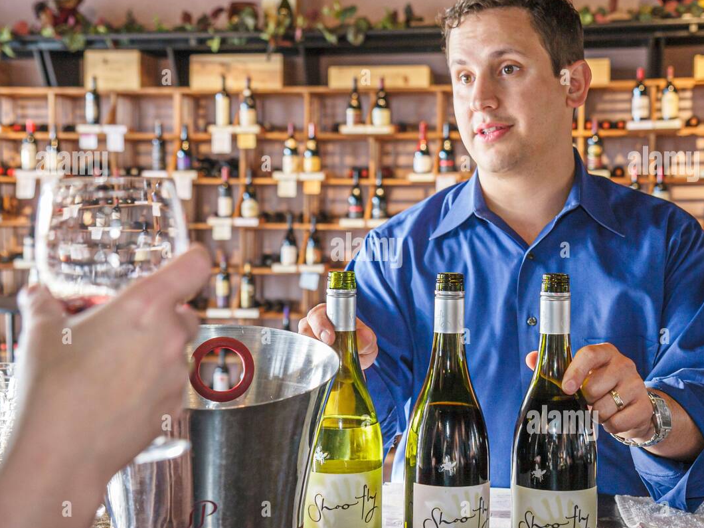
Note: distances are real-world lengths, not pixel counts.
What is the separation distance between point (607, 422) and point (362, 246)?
84 cm

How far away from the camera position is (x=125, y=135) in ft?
17.8

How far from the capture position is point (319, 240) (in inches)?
210

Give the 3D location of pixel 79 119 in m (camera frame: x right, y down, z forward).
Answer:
(-2.02, -1.07, 5.76)

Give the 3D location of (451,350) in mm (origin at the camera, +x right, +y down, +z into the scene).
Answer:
(133, 115, 1018)

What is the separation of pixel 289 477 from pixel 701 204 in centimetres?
512

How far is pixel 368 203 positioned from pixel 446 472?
4.43 m

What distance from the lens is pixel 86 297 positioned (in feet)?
1.61

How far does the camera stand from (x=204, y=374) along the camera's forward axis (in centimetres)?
528

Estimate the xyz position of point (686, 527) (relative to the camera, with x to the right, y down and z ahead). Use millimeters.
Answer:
(402, 316, 911)

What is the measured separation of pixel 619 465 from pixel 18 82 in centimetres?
558

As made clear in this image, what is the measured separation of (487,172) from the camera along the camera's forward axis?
5.18 feet

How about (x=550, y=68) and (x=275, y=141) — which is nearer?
(x=550, y=68)

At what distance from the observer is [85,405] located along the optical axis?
42 centimetres

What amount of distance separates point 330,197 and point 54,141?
2.00 metres

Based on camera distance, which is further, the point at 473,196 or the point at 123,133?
the point at 123,133

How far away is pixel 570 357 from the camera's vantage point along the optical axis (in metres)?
0.99

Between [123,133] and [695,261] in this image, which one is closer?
[695,261]

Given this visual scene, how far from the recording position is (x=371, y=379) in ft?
4.58

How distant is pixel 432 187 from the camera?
530 centimetres

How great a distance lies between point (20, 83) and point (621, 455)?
218 inches
